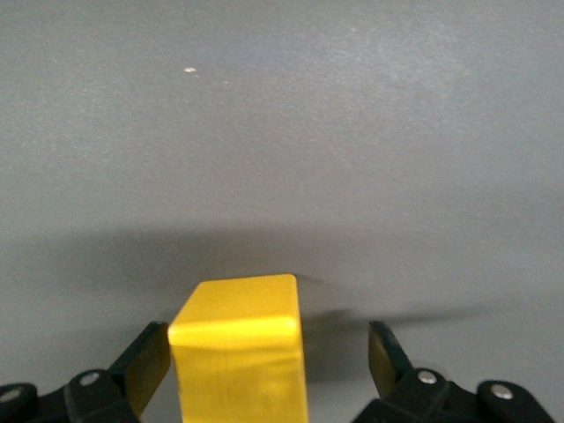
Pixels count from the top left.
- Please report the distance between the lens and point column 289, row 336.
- 0.121 metres
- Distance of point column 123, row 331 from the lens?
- 0.176 metres
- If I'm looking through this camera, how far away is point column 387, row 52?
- 0.157 metres
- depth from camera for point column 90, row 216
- 0.167 metres
